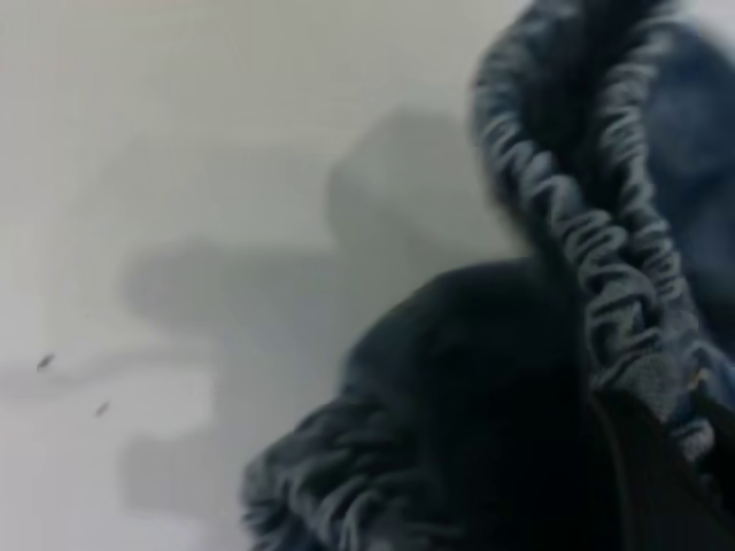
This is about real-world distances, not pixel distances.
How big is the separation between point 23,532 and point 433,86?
9.41 inches

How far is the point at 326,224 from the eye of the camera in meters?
0.29

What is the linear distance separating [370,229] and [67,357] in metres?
0.13

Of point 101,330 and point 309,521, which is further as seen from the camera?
point 101,330

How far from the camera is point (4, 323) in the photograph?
0.27m

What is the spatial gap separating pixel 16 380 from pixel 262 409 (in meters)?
0.09

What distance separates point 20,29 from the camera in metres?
0.29

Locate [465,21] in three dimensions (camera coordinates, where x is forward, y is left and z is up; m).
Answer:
(0.326, -0.042, 0.121)

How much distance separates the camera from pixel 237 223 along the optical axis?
0.950 ft

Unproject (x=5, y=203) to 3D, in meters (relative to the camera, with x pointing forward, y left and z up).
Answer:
(0.277, 0.144, 0.031)

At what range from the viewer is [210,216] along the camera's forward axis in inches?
11.36

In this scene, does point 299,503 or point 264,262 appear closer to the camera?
point 299,503

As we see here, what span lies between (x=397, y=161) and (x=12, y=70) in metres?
0.16

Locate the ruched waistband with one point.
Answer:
[597,253]

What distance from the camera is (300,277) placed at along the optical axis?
0.944ft

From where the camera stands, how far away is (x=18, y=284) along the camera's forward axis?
0.27 meters

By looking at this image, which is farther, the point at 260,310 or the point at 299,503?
the point at 260,310

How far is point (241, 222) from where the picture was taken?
0.951 feet
